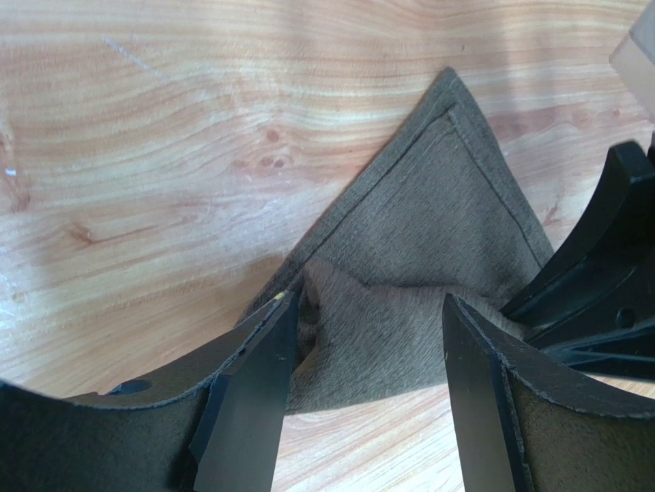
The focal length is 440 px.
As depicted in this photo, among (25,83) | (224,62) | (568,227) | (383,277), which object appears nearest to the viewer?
(25,83)

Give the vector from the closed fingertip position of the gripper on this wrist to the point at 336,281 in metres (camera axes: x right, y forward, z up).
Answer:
(-0.010, 0.047, 0.005)

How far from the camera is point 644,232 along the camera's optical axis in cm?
16.9

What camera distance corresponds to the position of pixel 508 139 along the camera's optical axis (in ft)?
0.838

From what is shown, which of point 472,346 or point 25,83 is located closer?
point 472,346

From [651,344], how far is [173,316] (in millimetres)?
198

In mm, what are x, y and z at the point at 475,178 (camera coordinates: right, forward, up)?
(83, 243, 38)

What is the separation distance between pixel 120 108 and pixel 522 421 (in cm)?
15.7

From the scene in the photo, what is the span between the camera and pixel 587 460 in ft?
0.162

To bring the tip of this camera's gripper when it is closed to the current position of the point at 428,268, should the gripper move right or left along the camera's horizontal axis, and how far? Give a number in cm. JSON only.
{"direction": "right", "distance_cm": 3.8}

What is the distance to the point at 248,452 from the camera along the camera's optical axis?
0.093 metres

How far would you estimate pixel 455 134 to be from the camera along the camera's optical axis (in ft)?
0.770

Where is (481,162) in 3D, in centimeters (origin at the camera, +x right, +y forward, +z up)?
(8.8, 24.5, 4.8)

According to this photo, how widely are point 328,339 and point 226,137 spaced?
9.1 cm

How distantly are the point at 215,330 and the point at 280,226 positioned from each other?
0.049 metres

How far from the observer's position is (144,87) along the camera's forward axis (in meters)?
0.163

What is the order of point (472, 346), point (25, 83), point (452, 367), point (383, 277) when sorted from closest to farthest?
point (472, 346) → point (452, 367) → point (25, 83) → point (383, 277)

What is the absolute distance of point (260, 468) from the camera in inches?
4.06

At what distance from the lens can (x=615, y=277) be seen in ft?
0.584

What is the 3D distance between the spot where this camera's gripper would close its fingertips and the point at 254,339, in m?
0.055

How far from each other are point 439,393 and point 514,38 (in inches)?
8.31

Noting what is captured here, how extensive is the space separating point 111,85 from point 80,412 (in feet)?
0.468

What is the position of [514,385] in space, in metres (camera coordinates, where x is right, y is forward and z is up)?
(0.033, 0.075, -0.025)

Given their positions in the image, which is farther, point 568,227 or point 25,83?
point 568,227

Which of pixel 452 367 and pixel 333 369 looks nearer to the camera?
pixel 452 367

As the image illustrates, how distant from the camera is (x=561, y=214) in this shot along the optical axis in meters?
0.285

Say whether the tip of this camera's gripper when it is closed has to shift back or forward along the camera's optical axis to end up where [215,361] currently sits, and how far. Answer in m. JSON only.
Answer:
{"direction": "back", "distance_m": 0.057}
